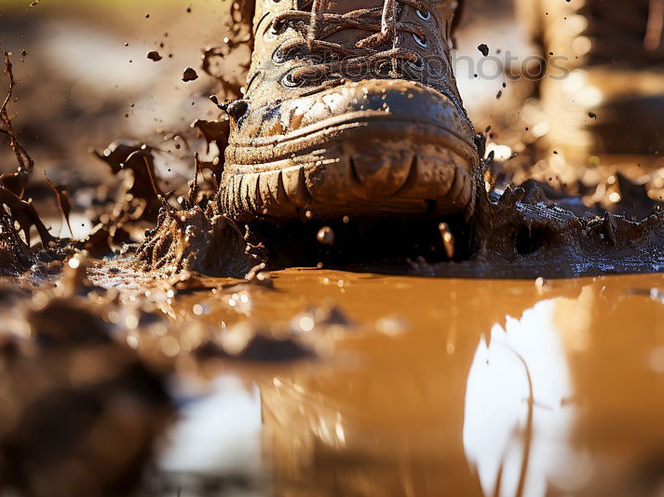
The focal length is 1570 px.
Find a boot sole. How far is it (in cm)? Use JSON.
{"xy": [350, 172], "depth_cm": 63.4}
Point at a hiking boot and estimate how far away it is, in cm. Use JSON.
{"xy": [360, 13], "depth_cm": 70.2}
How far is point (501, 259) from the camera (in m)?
0.666
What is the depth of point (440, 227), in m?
0.664
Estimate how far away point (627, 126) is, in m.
0.985
